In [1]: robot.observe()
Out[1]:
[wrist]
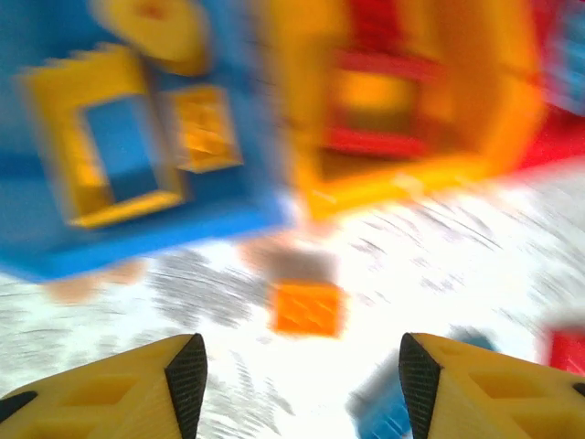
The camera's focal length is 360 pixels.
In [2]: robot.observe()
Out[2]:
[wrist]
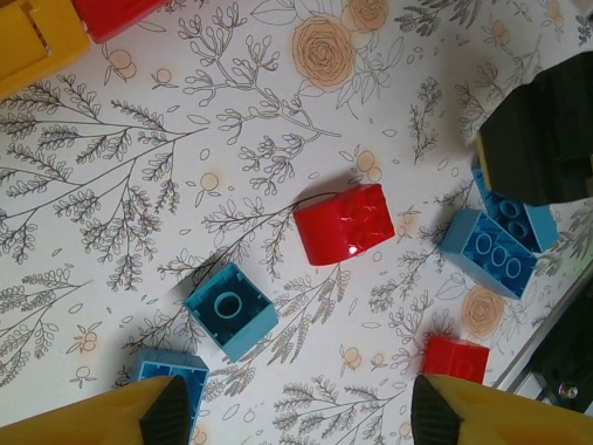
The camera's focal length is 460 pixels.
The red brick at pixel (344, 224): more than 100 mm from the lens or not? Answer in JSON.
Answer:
{"answer": true}
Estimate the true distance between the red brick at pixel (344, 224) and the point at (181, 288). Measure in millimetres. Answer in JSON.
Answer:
{"answer_mm": 91}
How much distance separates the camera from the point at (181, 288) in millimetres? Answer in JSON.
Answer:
{"answer_mm": 228}
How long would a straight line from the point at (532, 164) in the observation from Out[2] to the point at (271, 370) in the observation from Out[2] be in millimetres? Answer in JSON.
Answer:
{"answer_mm": 172}
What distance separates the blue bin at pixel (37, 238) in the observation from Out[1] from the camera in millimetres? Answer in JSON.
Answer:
{"answer_mm": 196}
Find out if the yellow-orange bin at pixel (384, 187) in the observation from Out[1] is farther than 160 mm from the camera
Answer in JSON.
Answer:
{"answer": true}
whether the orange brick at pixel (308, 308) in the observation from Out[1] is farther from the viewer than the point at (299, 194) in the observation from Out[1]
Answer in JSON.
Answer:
{"answer": true}
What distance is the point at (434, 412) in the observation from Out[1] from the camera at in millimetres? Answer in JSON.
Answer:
{"answer_mm": 72}
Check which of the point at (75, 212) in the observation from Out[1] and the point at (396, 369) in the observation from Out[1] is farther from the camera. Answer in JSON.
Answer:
{"answer": "point at (396, 369) in the observation from Out[1]"}
